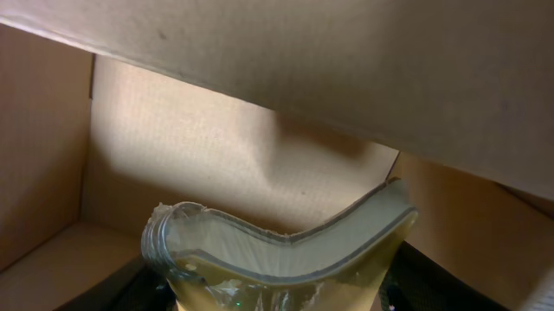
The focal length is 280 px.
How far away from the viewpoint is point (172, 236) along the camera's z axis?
0.223ft

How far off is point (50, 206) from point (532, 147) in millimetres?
211

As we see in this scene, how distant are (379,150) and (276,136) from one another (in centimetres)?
5.9

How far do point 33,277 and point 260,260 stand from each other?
0.491 ft

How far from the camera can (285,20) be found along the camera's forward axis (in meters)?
0.056

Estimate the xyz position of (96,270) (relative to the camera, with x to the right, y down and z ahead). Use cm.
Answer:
(-10.4, 6.8, 16.3)

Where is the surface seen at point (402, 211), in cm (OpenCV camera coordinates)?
(3.4, 1.5, 7.3)

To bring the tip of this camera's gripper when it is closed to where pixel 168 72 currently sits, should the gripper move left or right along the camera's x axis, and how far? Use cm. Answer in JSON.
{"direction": "left", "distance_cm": 2.3}

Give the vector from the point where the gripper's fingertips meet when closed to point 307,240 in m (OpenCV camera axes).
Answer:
(0.009, -0.012, -0.021)

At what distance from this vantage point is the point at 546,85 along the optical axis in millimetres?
54

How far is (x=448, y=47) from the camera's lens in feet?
0.176

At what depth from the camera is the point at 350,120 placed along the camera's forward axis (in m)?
0.060

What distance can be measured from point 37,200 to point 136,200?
51 millimetres

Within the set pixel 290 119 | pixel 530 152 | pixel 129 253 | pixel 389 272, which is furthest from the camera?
pixel 129 253

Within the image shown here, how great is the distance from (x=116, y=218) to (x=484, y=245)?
0.664 feet

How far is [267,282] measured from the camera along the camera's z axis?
0.070m

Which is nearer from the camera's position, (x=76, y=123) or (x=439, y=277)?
(x=439, y=277)

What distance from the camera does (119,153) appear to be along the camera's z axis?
175mm

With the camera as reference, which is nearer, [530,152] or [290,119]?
[530,152]

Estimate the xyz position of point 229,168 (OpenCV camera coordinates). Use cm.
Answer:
(-2.7, 0.8, 17.1)

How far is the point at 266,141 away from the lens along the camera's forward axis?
164 mm

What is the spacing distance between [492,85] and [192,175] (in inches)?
6.11

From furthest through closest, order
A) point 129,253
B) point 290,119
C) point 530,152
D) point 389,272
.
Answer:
point 129,253
point 290,119
point 389,272
point 530,152

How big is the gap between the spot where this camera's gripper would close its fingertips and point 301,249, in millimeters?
25

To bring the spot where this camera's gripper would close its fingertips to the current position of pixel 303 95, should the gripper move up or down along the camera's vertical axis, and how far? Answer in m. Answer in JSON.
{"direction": "up", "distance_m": 0.047}

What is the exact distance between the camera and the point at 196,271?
69 mm
